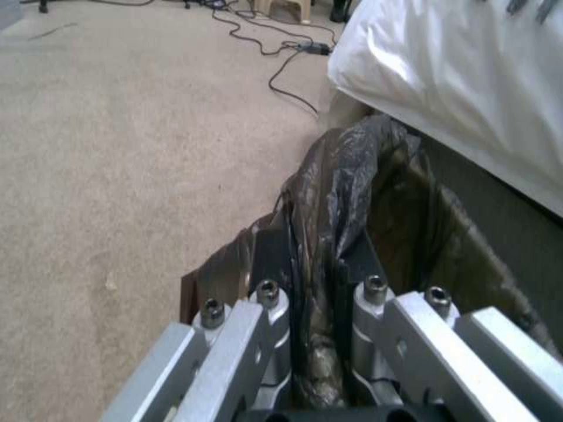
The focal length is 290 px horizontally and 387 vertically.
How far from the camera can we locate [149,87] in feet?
3.183

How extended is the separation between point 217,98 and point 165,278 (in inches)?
24.63

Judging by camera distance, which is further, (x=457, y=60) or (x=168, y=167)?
(x=168, y=167)

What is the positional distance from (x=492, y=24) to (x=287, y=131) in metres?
0.579

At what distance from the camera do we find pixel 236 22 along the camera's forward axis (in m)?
1.634

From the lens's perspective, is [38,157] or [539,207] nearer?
[539,207]

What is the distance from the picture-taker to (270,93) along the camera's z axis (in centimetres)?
111.3

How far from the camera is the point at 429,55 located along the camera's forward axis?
55.1 cm

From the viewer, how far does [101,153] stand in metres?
0.702

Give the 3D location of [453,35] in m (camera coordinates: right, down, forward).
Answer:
(0.312, -0.244, 0.514)

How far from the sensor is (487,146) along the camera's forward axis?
1.684 ft

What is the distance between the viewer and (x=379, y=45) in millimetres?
599

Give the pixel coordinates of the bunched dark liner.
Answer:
(341, 176)

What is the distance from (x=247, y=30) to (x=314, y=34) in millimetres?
433

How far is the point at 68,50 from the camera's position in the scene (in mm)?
1044

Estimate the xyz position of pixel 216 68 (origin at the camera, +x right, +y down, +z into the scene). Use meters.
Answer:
(-0.262, -0.449, 1.173)

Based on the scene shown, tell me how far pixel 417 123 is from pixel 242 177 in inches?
16.47

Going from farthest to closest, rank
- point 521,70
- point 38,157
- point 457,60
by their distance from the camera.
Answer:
point 38,157 → point 457,60 → point 521,70
